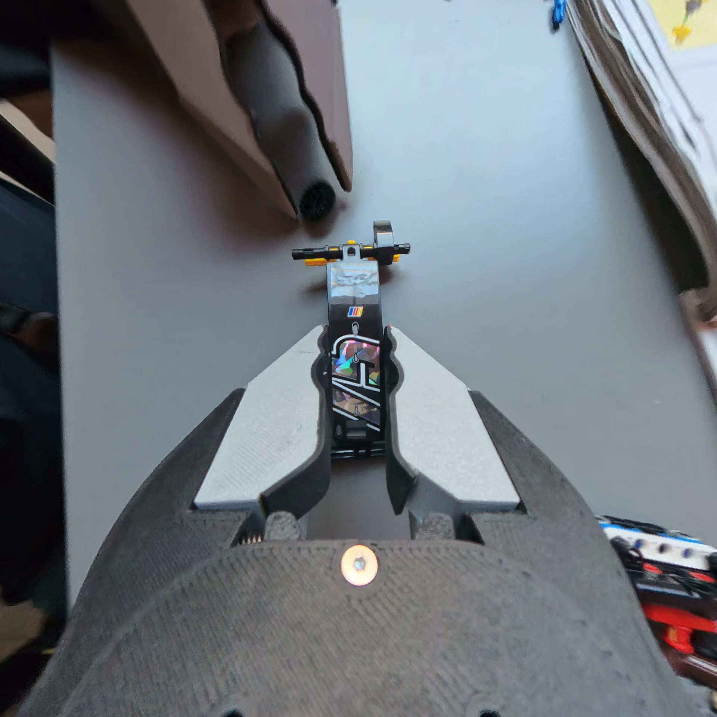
Q1. how far away is the spot at (303, 78) from the camera in this shot
Answer in a sentence.
A1. The estimated depth of the spot at (303, 78) from the camera is 12.9 centimeters.

Q2. how far away is the spot at (333, 459) from the camera in this shot
Answer in a sentence.
A2. The estimated depth of the spot at (333, 459) from the camera is 13.7 centimeters.

Q3. how far away is the spot at (286, 447) from the camera in this shot
Answer in a sentence.
A3. The estimated depth of the spot at (286, 447) from the camera is 7.5 centimeters.

Q4. how far away is the spot at (233, 452) from the camera in this shot
Answer in a sentence.
A4. The estimated depth of the spot at (233, 452) from the camera is 7.4 centimeters.

Q5. how far away is the spot at (177, 71) from the camera in this shot
Answer in a sentence.
A5. The estimated depth of the spot at (177, 71) from the camera is 11.9 centimeters.

Q6. how far away is the spot at (211, 190) from the camera in this shot
Answer in a sentence.
A6. The estimated depth of the spot at (211, 190) from the camera is 17.9 centimeters.

